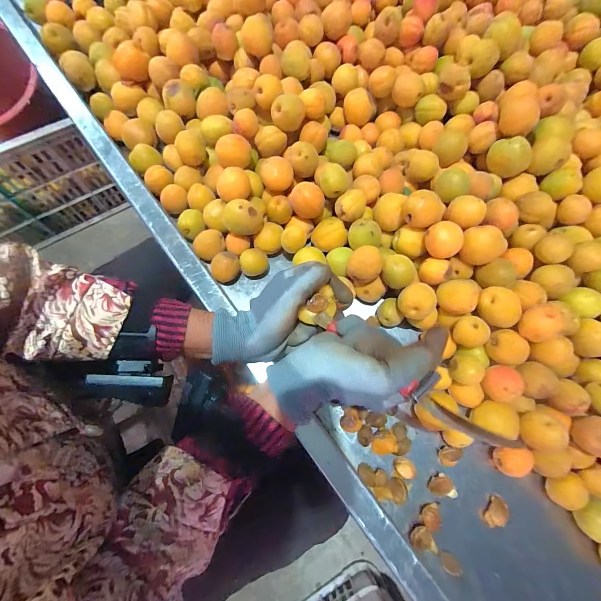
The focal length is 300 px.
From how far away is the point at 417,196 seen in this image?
1.140 ft

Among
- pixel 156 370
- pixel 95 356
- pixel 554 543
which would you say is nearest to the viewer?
pixel 95 356

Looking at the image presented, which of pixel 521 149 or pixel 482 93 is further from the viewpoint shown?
pixel 482 93

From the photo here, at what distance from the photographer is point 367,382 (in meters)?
0.23

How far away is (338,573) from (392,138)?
0.82 meters

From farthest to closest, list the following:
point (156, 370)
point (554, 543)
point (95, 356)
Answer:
point (554, 543)
point (156, 370)
point (95, 356)

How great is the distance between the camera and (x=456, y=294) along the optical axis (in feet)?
1.14

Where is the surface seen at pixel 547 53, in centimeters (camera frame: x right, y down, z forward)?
(36.6, -36.6, 44.5)

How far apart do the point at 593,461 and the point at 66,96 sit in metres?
0.80

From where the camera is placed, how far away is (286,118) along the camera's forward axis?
39.6 centimetres

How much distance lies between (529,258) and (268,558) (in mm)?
449

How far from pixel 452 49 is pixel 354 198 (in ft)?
1.07

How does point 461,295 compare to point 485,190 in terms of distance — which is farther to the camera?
point 485,190

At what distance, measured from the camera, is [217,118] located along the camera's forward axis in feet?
1.32

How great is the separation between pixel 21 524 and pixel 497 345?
0.42m

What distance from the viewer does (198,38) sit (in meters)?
0.44

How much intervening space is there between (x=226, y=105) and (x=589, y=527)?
0.65 meters

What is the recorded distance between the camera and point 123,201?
83.7 cm

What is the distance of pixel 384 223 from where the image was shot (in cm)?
38.9

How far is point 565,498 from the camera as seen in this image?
327 millimetres

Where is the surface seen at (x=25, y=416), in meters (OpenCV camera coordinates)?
(-0.188, 0.079, 0.206)

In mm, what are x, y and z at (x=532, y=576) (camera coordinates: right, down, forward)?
(246, 292, 318)

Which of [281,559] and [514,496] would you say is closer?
[281,559]
